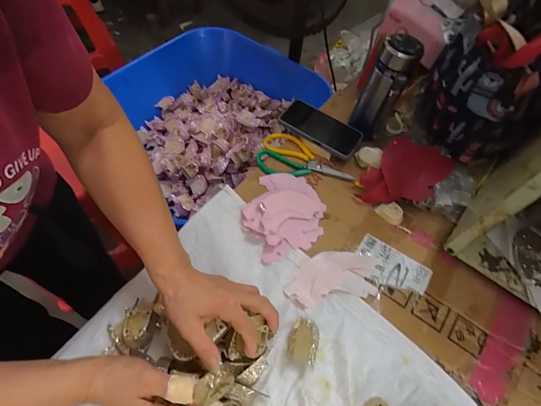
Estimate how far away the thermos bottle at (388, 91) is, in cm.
56.3
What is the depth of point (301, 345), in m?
0.427
